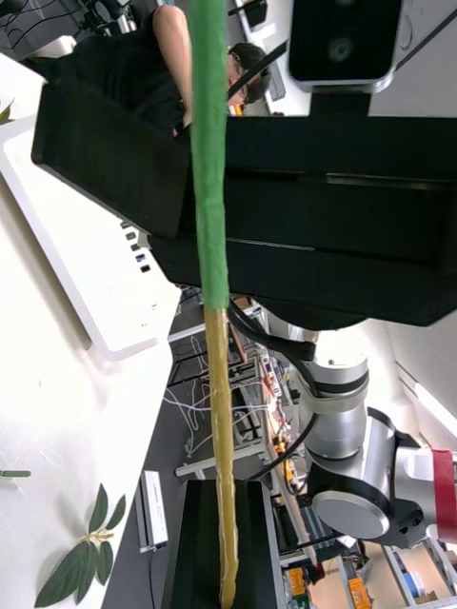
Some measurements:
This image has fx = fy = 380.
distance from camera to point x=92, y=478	0.493 m
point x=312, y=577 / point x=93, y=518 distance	4.952 m
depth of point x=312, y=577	4.280 m
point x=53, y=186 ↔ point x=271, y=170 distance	0.642 m
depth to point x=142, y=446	0.661 m
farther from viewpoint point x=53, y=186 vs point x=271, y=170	Point x=53, y=186
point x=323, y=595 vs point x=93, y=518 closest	Point x=93, y=518
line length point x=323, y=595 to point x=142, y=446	4.907 m
